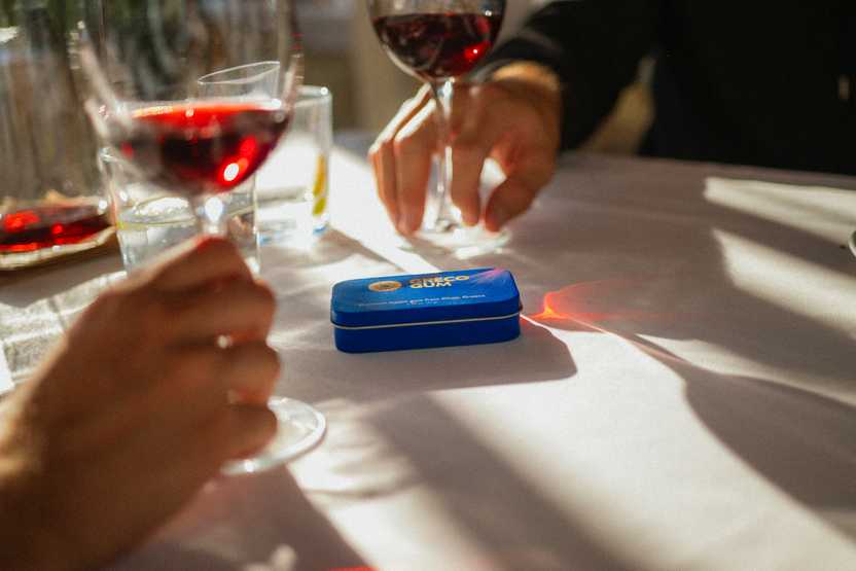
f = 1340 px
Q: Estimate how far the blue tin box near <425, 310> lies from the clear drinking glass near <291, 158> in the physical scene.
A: 21 centimeters
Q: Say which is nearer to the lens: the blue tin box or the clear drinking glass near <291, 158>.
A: The blue tin box
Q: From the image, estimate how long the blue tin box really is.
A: 9 centimeters
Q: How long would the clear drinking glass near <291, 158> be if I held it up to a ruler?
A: 11 centimeters
